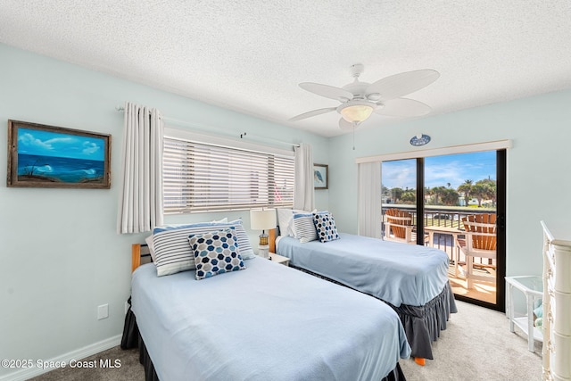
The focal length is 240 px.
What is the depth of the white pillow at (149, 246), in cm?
224.6
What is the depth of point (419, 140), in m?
3.480
